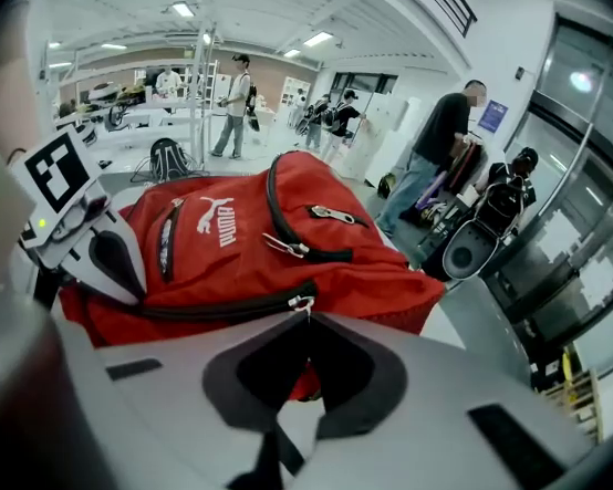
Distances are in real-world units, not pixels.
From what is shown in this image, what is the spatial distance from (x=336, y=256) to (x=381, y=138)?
3210mm

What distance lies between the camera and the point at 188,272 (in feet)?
0.54

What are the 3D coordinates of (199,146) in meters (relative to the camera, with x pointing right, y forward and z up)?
(-1.480, 1.827, 1.319)

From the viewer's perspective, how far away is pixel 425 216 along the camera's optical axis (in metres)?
2.02

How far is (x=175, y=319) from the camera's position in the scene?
0.449 ft

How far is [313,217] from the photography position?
0.17 meters

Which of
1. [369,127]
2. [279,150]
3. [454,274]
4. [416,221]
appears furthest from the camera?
[279,150]

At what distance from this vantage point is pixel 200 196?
215 millimetres

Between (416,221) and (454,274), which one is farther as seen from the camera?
(416,221)

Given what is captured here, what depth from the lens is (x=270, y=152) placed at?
3185mm

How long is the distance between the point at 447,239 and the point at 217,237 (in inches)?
68.85

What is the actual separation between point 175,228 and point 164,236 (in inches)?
0.69

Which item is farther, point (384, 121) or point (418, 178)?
point (384, 121)

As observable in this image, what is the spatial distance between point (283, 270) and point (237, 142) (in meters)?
3.28

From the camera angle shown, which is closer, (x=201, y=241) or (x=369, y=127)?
(x=201, y=241)

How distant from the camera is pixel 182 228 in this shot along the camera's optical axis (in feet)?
0.60

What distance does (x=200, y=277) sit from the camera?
0.16 m

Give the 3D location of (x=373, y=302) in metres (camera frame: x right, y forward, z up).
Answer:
(0.061, 0.145, -0.054)

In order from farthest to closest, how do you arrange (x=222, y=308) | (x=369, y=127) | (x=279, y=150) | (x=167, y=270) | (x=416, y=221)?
(x=279, y=150)
(x=369, y=127)
(x=416, y=221)
(x=167, y=270)
(x=222, y=308)

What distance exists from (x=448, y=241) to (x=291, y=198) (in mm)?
1671

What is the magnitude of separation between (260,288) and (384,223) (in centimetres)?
176.7

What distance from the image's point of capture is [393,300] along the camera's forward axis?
14.9cm

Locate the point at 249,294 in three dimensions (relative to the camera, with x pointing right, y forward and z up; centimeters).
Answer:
(-4.8, 13.6, -4.3)
